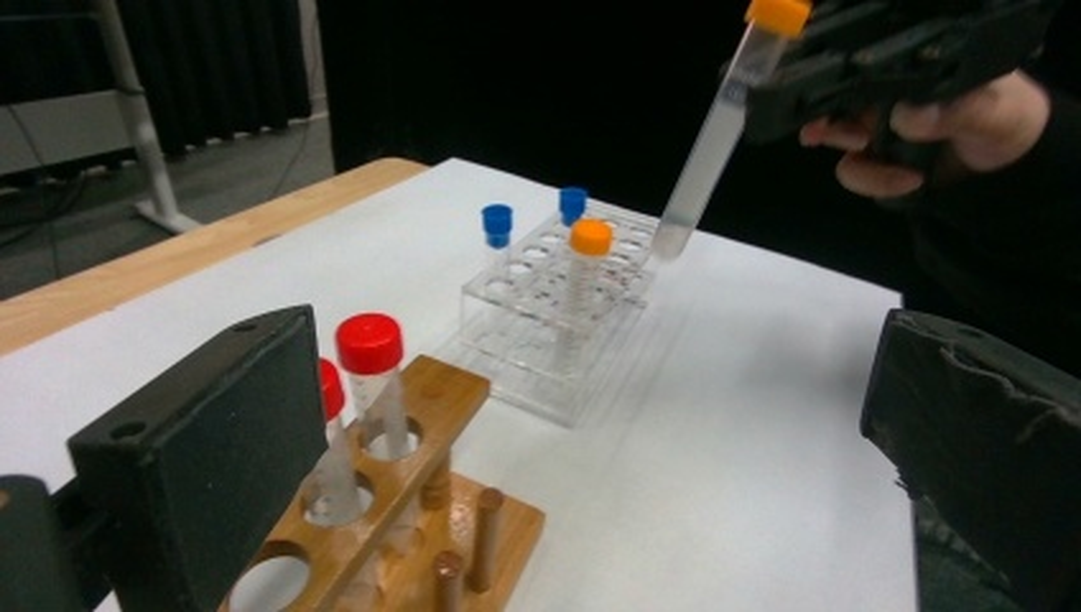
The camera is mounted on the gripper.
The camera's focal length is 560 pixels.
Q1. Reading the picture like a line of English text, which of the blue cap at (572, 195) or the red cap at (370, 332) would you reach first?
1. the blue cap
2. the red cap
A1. 2.

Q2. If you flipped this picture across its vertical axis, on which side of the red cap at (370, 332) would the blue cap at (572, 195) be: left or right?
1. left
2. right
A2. 1.

